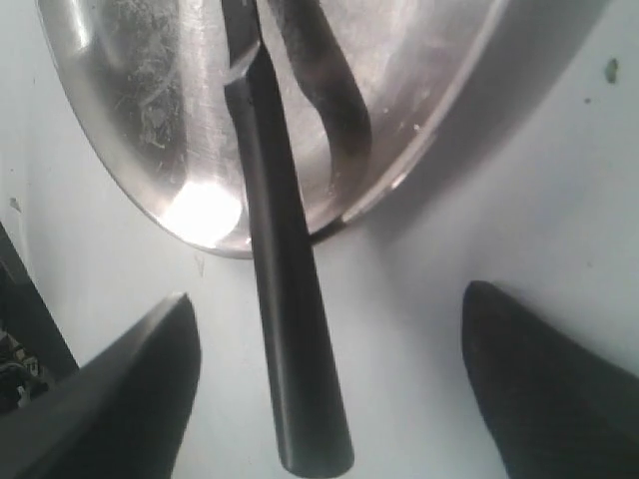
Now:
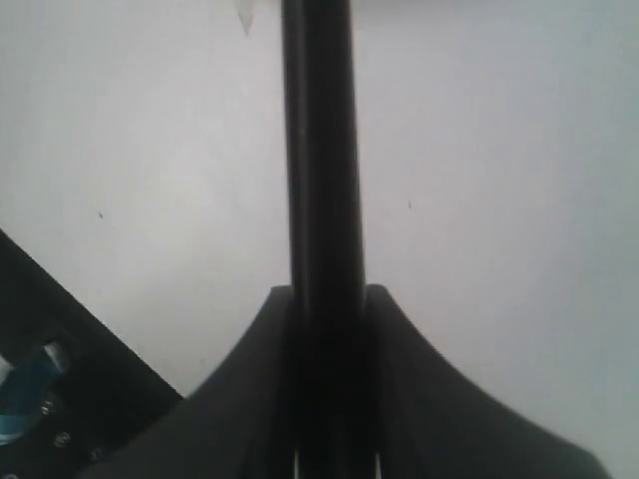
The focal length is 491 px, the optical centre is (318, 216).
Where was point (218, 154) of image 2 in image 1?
hidden
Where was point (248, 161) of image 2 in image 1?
hidden
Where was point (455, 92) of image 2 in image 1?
[353, 385]
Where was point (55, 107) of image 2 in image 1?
[76, 277]
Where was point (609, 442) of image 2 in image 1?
out of view
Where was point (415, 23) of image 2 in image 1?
hidden
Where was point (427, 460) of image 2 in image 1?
on the gripper
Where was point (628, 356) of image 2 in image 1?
out of view
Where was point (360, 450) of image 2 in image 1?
moved
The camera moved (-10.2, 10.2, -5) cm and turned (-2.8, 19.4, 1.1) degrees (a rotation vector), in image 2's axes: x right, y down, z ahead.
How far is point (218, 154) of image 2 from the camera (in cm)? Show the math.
In image 1: hidden, so can't triangulate
Estimated depth ≈ 27.3 cm
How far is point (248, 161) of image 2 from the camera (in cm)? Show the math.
In image 1: hidden, so can't triangulate
Estimated depth ≈ 26.5 cm
